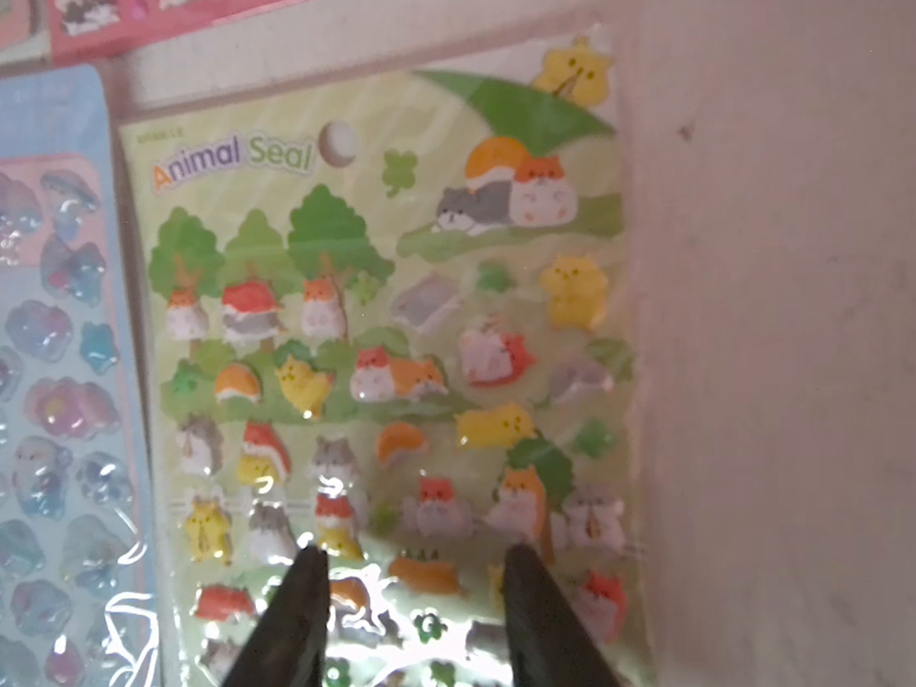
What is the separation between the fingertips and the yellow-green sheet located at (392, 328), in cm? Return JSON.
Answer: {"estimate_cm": 4.1}
